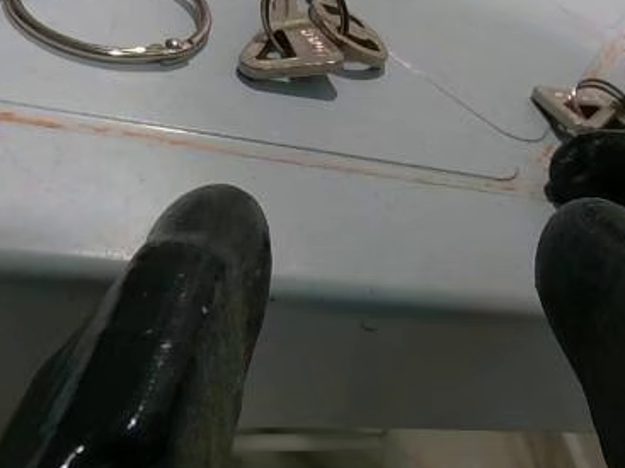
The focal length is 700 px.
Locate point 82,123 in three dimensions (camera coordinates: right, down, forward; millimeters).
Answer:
(-41, -20, 124)

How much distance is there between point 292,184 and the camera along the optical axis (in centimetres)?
12.9

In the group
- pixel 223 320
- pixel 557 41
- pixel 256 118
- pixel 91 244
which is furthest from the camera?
pixel 557 41

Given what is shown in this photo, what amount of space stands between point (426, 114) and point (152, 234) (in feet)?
0.277

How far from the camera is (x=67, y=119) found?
0.124m

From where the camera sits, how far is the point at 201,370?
0.067 meters

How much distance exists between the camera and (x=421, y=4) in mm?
203

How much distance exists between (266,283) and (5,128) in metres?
0.053

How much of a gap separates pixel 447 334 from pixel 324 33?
0.267ft

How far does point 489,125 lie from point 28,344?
112 mm

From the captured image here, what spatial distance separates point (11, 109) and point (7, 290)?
1.38 inches

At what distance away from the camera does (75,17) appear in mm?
144

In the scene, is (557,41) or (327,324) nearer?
(327,324)

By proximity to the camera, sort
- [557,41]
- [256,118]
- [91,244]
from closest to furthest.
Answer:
[91,244]
[256,118]
[557,41]

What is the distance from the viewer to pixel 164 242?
0.086m

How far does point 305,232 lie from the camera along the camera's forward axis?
0.121 metres

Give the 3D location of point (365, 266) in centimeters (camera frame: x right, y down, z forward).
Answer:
(0.9, 0.5, 11.8)

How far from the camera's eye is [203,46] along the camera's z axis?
0.498ft

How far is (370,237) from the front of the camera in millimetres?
124

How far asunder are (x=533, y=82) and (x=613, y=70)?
0.041 m

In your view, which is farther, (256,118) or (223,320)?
(256,118)

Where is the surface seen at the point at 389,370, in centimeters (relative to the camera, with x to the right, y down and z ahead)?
(1.4, 2.4, 12.4)

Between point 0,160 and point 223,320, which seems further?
point 0,160
